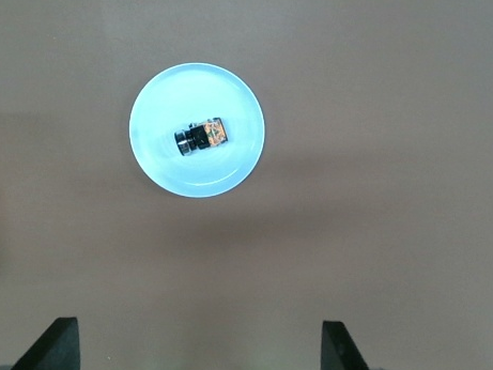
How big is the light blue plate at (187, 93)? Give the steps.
Actual size: about 18.4 cm
Opposite edges: (197, 63), (197, 197)
Size in the image = 197 - 63 = 134 px
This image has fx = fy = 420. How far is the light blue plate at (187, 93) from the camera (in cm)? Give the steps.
Depth = focal length * actual size / size in the image = 420 * 18.4 / 134 = 57.7 cm
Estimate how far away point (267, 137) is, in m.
0.59
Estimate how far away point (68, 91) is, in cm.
56.7
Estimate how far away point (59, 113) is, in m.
0.57
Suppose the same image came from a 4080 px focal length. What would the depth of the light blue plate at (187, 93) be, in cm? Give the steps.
Depth = focal length * actual size / size in the image = 4080 * 18.4 / 134 = 560.2 cm
